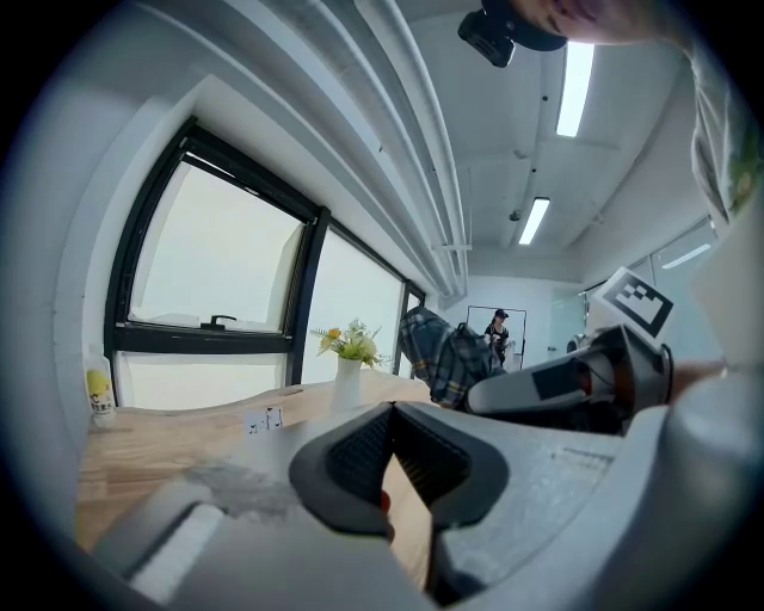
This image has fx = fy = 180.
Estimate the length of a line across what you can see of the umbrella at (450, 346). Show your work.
Physical size: about 6.9 cm
Opposite edges: (416, 376), (471, 328)
Size in the image = sqrt((471 - 416)^2 + (376 - 328)^2) = 73 px
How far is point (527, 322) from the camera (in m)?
2.772
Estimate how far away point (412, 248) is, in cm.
178.3
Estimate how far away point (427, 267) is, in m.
2.326
